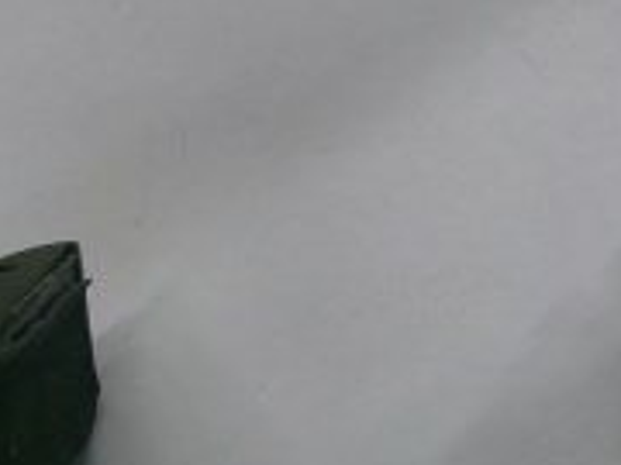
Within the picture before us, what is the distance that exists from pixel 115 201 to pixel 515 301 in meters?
0.06

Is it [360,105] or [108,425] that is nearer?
[108,425]

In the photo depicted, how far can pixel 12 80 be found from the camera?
0.13m

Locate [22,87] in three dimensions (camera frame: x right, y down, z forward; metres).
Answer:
(-0.049, -0.024, 0.131)

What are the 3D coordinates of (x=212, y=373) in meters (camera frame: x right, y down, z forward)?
(-0.014, 0.020, 0.104)

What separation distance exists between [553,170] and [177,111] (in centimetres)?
6.3

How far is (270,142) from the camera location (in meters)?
0.12

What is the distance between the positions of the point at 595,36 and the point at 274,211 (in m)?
0.07

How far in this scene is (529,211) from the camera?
117 millimetres

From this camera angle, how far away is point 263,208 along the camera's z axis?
0.387 feet

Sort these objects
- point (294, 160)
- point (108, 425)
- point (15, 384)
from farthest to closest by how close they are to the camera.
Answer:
1. point (294, 160)
2. point (108, 425)
3. point (15, 384)

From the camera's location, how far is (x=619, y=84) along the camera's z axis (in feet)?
0.42

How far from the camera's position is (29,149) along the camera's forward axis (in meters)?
0.12

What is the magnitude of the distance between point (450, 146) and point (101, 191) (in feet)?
0.18

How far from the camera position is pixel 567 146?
12.3 centimetres

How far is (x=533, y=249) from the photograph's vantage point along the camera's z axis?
113mm

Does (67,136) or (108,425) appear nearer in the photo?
(108,425)

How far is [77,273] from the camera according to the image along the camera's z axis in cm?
9.0

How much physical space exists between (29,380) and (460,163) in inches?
2.93

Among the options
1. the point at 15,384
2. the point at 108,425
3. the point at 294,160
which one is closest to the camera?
the point at 15,384

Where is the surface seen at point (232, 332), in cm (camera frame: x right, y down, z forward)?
(-1.1, 1.4, 10.7)

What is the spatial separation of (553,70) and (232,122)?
0.06 meters
